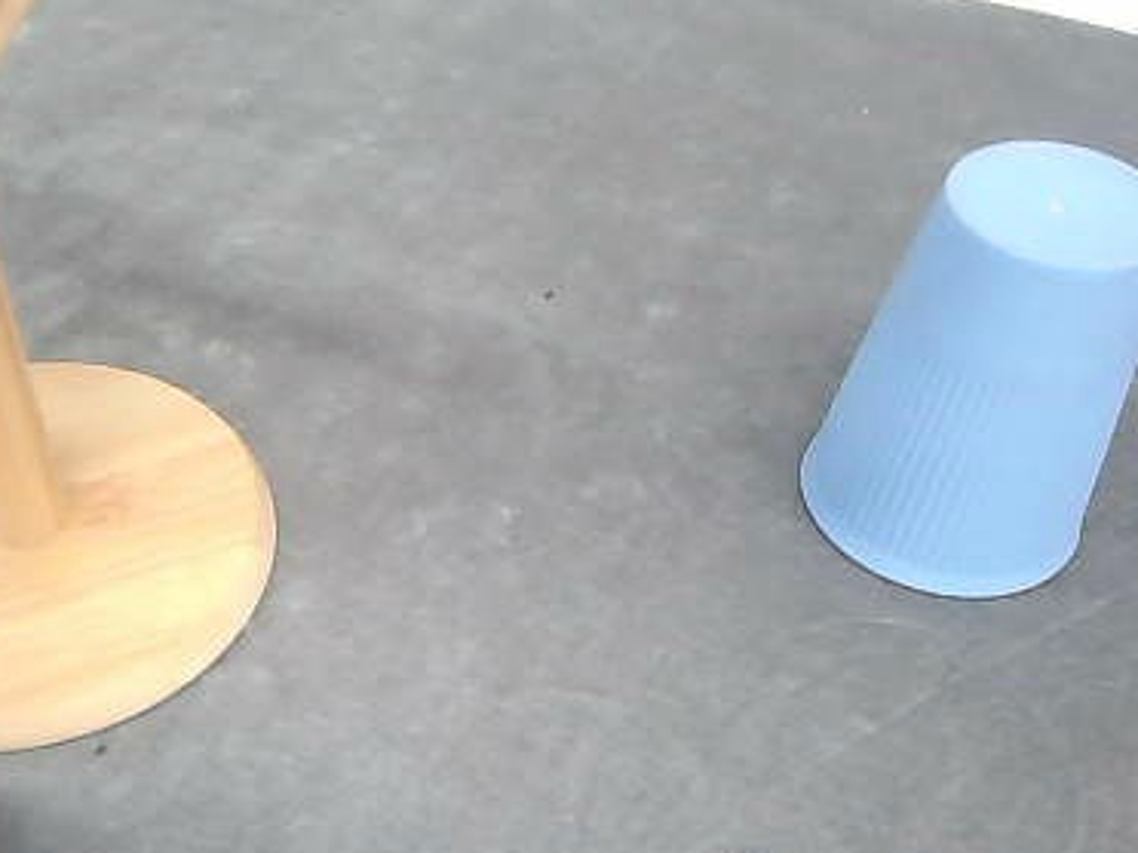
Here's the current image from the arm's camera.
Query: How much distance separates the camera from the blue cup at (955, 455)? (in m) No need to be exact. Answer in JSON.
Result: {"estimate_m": 0.38}
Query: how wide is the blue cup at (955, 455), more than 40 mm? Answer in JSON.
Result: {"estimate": true}
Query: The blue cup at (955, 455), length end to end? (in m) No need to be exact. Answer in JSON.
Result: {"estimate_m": 0.13}
